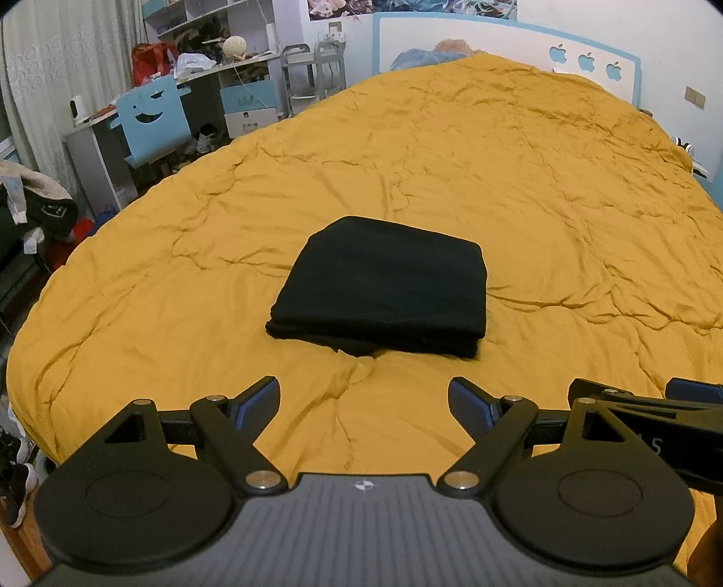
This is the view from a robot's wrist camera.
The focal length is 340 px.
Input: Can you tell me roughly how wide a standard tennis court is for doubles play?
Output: A doubles tennis court is about 11 metres (36 feet) wide.
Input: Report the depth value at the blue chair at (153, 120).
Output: 136.8 cm.
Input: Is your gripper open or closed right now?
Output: It's open.
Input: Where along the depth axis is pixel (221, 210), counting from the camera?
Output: 53.5 cm.
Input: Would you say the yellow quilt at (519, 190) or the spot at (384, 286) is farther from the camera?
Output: The yellow quilt.
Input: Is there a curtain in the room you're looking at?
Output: Yes, at the upper left.
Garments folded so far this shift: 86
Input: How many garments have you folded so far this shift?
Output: You told me the count, and I've folded 86 garments so far this shift.
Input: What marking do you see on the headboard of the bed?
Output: The headboard has a row of three blue apple shapes with a bite taken out.
